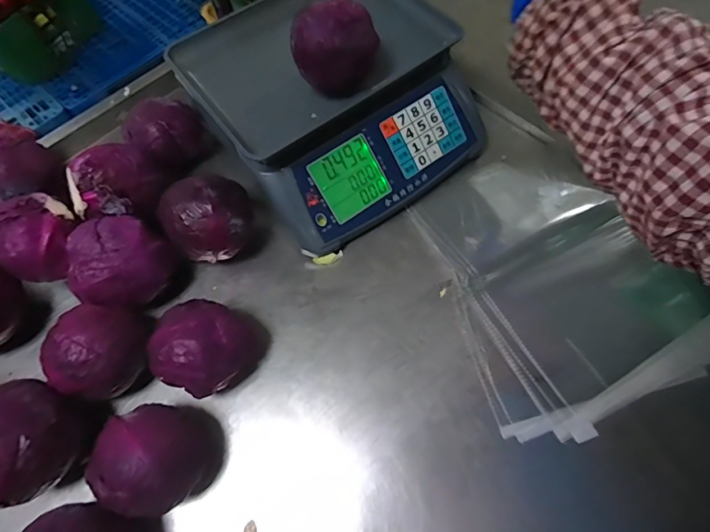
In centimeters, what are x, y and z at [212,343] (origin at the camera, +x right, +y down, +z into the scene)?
(-14.6, 8.0, 43.2)

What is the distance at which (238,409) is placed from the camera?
496 mm

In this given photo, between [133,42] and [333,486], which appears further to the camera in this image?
[133,42]

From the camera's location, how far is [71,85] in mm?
1709

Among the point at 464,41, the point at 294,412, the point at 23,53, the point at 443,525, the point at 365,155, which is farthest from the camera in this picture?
the point at 23,53

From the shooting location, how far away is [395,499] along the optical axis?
17.71 inches

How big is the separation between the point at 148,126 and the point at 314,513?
0.529 metres

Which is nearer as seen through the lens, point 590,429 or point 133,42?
point 590,429

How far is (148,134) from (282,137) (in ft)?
0.677

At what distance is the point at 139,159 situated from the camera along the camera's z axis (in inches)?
21.02

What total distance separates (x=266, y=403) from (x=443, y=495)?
0.221 metres

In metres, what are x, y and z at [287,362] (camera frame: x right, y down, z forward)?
(-0.082, 0.117, 0.511)

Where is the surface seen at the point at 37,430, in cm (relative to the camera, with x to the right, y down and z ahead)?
(-30.7, 15.9, 40.8)

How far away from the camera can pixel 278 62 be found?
587 millimetres

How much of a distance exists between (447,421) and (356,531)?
14.9cm

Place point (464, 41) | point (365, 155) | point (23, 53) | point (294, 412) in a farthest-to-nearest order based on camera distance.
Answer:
1. point (23, 53)
2. point (464, 41)
3. point (365, 155)
4. point (294, 412)

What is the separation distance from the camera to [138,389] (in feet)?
1.691

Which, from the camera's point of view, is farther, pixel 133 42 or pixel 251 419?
pixel 133 42

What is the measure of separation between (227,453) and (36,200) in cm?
38.9

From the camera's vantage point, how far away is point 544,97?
0.353 meters

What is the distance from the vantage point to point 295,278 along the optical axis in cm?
56.2

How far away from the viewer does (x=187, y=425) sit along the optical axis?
0.454 m

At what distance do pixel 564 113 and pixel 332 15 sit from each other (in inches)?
10.65
